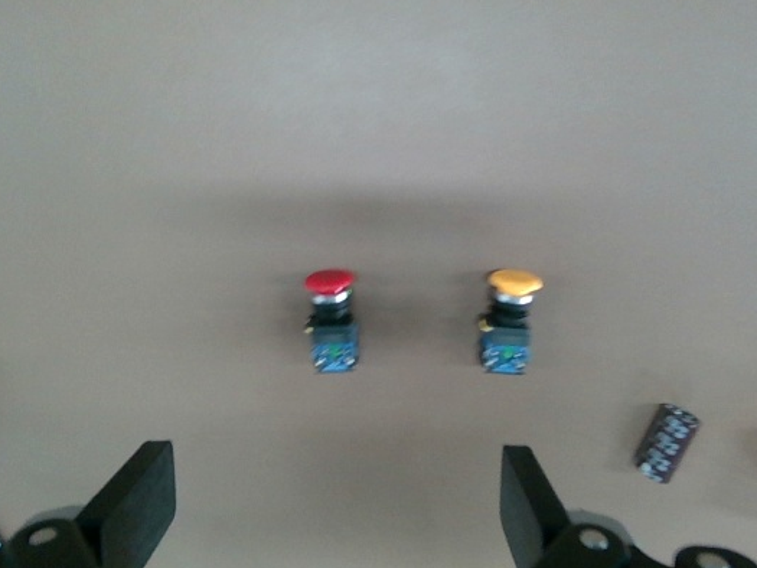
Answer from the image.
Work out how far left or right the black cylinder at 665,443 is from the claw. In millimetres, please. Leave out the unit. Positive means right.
255

